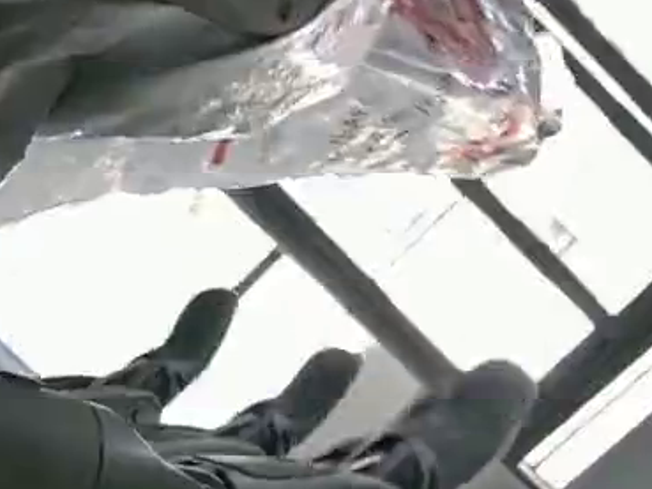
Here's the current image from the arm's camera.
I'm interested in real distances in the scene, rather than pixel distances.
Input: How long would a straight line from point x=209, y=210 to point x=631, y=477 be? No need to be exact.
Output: 1.8 m.
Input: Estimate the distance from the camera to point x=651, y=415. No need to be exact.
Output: 2.8 m.
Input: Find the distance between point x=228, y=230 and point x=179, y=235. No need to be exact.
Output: 0.2 m.
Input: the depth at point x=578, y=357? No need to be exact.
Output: 2.8 m.
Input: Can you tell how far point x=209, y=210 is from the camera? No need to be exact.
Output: 2.7 m.
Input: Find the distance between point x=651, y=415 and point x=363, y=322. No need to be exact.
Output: 1.1 m.
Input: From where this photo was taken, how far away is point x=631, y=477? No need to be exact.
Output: 2.8 m.
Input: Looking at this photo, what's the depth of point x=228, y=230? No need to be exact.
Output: 2.7 m.
